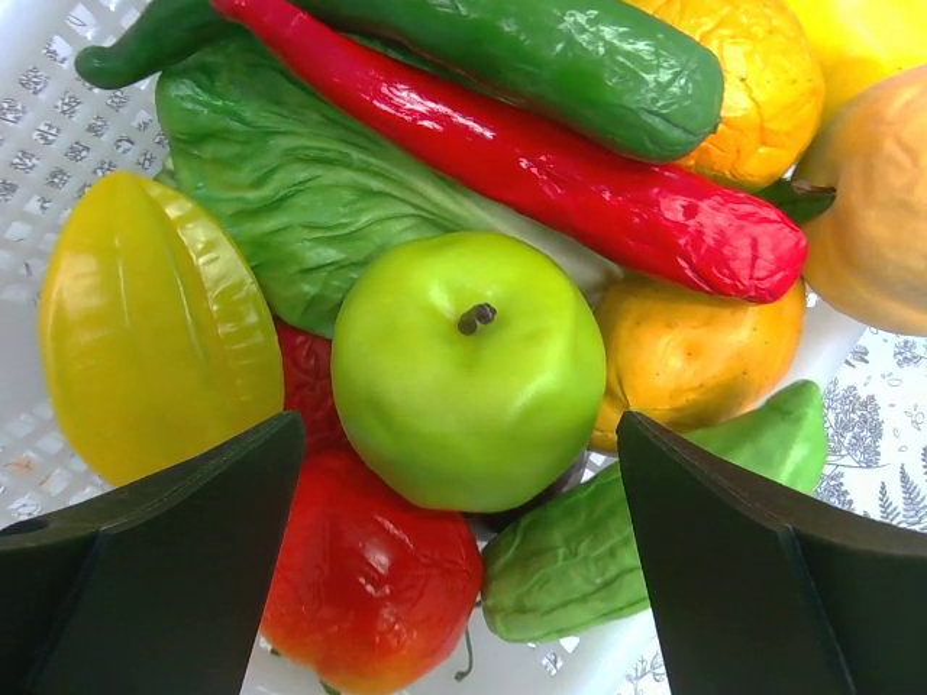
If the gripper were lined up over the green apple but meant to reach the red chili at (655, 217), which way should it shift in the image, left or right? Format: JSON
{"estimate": "right"}

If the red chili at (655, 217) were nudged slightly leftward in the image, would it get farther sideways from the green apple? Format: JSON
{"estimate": "no"}

